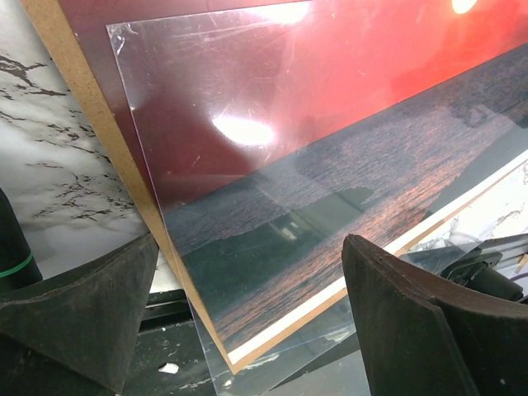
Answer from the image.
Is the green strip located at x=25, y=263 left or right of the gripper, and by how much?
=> 7.8 cm to the left
